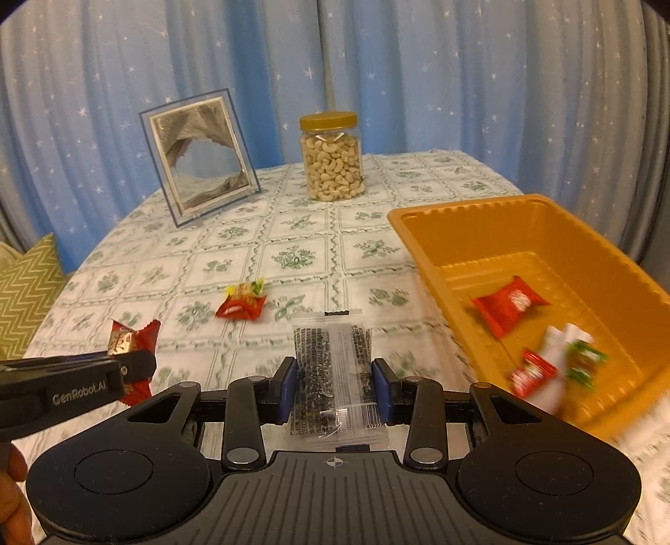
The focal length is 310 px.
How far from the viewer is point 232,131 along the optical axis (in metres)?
0.496

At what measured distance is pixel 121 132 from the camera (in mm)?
661

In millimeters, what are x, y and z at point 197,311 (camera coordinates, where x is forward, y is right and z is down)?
(318, -149, 23)

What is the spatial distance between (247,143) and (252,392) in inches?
31.72

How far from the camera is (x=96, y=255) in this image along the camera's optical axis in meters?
0.468

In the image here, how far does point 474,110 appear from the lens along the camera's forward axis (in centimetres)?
70.5

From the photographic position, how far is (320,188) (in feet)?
1.616

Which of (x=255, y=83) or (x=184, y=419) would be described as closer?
(x=184, y=419)

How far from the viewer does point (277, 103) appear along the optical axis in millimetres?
637

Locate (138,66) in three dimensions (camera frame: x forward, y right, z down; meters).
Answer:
(0.549, -0.516, -0.591)

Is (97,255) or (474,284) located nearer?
(474,284)

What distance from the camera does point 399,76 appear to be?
64.5 centimetres

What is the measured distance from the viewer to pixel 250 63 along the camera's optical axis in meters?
0.628

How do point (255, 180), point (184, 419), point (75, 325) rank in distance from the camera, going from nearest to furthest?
point (184, 419), point (75, 325), point (255, 180)

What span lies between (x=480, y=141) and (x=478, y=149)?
0.024 meters

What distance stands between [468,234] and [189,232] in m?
0.416

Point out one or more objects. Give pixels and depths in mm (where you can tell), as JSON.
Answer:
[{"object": "green zigzag cushion", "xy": [25, 285]}, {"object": "orange tray", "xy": [461, 218], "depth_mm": 309}]

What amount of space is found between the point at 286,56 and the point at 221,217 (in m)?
0.415
